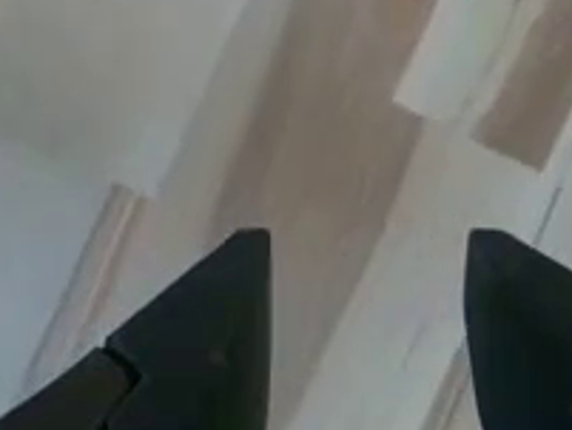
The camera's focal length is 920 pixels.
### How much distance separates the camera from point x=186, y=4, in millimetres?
Point x=186, y=4 sits about 229 millimetres away.

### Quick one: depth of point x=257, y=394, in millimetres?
That's 97 millimetres.

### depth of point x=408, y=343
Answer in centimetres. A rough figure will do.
I'd estimate 25 centimetres.

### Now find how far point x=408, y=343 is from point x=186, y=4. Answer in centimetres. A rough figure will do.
Estimated: 11 centimetres.

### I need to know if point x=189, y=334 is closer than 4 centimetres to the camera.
No

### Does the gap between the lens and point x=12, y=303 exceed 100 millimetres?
Yes

